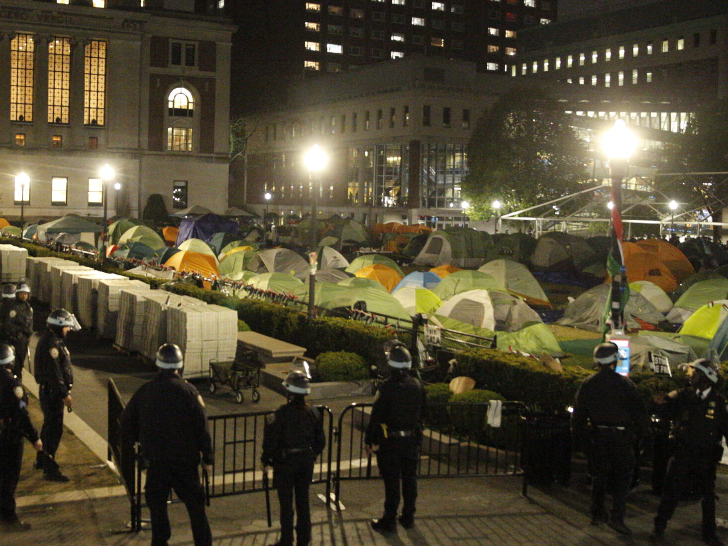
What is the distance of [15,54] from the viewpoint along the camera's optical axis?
242 feet

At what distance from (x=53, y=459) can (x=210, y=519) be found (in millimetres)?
2409

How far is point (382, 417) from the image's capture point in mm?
8805

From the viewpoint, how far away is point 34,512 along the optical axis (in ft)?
29.3

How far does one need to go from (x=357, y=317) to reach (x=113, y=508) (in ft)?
37.9

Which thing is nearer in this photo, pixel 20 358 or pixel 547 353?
pixel 20 358

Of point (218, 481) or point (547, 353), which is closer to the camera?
point (218, 481)

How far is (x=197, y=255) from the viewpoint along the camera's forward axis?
32.0m

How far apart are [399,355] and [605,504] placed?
326cm

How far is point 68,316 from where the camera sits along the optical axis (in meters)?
11.0

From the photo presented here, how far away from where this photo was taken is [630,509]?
10386 mm

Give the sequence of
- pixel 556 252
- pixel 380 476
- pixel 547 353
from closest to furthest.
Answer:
pixel 380 476, pixel 547 353, pixel 556 252

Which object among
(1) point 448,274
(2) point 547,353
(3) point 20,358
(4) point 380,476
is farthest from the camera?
(1) point 448,274

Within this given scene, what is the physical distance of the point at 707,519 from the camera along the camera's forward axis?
9264 millimetres

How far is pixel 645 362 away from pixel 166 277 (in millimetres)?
15484

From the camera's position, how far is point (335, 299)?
23.0 meters

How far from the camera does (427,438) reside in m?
12.9

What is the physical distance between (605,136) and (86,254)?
26.1 m

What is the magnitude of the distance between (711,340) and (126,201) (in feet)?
214

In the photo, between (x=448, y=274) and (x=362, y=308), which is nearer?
(x=362, y=308)

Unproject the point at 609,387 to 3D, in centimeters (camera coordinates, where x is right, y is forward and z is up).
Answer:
(251, 927, -118)

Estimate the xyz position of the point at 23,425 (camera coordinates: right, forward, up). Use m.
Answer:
(-3.32, 8.17, -1.49)

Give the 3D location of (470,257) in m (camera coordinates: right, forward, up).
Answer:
(5.96, 49.66, 0.90)
